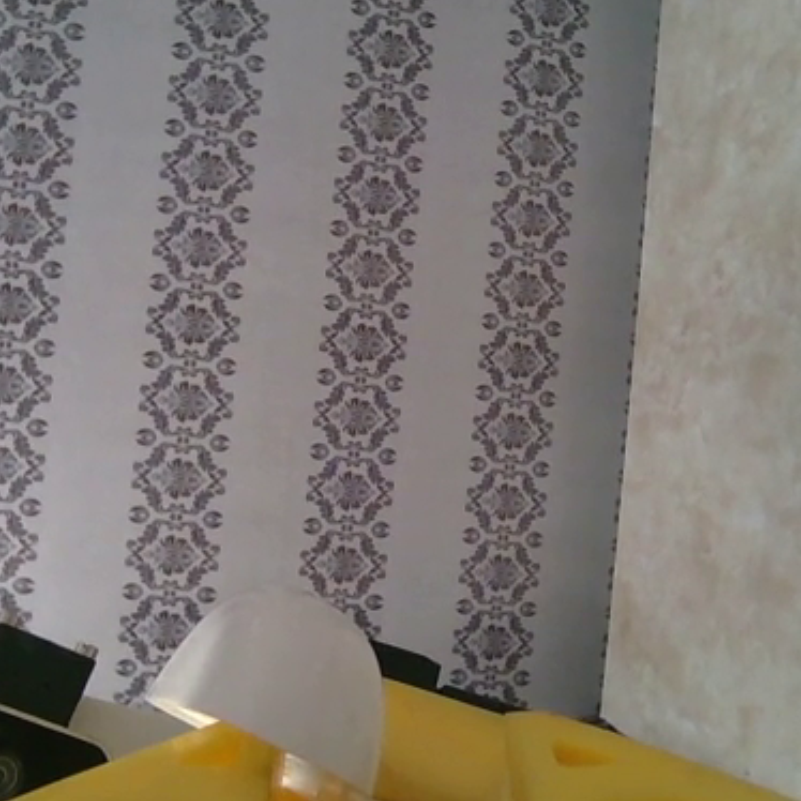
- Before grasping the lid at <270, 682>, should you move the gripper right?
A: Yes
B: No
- B: No
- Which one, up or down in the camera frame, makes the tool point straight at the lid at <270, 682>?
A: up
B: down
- A: up
